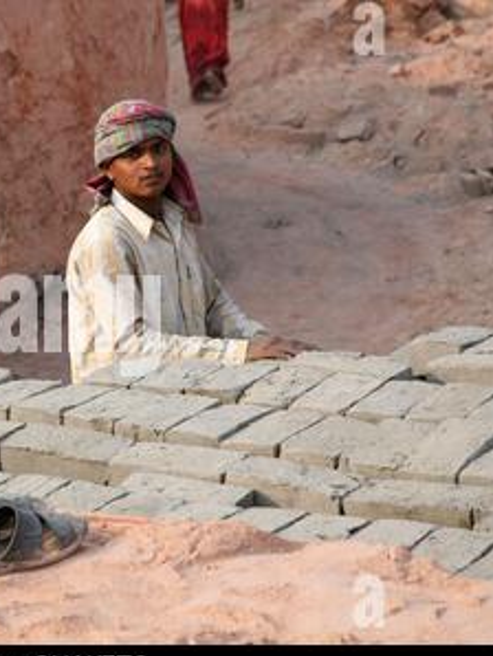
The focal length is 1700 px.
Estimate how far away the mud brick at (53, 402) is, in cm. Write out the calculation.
Opposite edges: (13, 420), (104, 387)
Real span ≈ 29.7 cm
Span in the image = √((104 − 13)² + (420 − 387)²) = 97 px
Depth = focal length × real span ÷ span in the image = 1700 × 29.7 ÷ 97 = 520.5 cm
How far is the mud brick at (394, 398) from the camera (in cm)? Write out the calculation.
Opposite edges: (347, 414), (440, 386)
Real span ≈ 27.5 cm
Span in the image = √((440 − 347)² + (414 − 386)²) = 97 px
Depth = focal length × real span ÷ span in the image = 1700 × 27.5 ÷ 97 = 482.0 cm
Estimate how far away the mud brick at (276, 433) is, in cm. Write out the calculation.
Opposite edges: (221, 445), (323, 415)
Real span ≈ 29.6 cm
Span in the image = √((323 − 221)² + (445 − 415)²) = 106 px
Depth = focal length × real span ÷ span in the image = 1700 × 29.6 ÷ 106 = 474.7 cm
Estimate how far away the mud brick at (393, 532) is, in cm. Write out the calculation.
Opposite edges: (352, 536), (434, 526)
Real span ≈ 19.3 cm
Span in the image = √((434 − 352)² + (536 − 526)²) = 83 px
Depth = focal length × real span ÷ span in the image = 1700 × 19.3 ÷ 83 = 395.3 cm
